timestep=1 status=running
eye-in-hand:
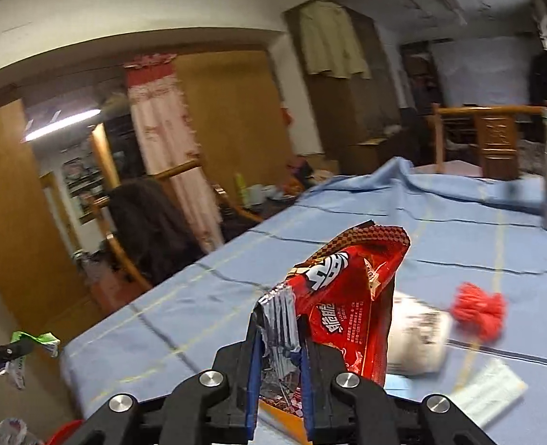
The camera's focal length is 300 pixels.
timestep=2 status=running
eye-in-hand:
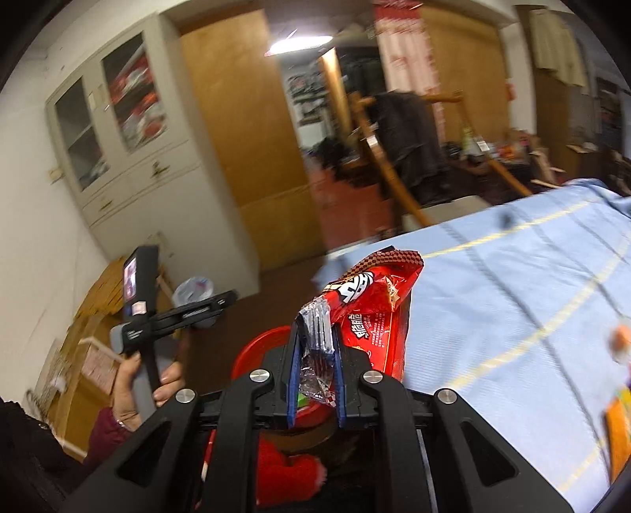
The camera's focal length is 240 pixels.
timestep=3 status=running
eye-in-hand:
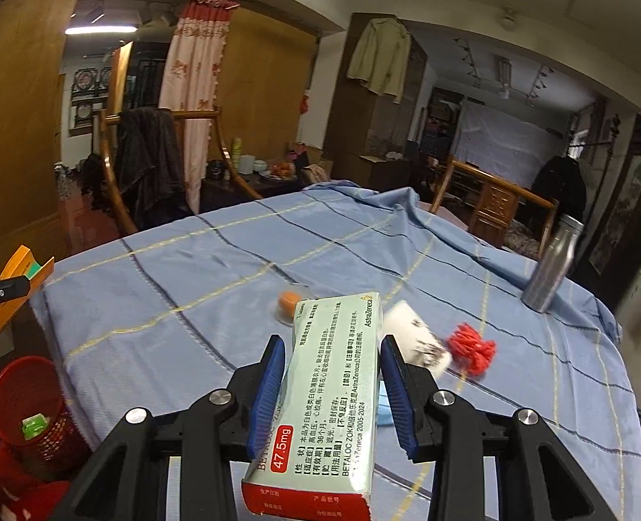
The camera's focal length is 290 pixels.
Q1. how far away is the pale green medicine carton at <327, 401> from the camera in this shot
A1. 0.09 meters

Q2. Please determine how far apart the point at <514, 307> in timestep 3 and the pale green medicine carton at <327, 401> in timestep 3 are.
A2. 0.55 meters

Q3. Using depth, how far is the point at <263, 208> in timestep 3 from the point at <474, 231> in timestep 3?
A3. 0.99 meters

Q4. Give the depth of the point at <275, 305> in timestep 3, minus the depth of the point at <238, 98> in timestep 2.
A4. -0.77 meters

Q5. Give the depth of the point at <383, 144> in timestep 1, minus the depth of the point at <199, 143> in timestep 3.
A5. 0.60 meters

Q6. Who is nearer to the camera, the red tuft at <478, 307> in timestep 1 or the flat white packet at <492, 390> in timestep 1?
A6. The flat white packet

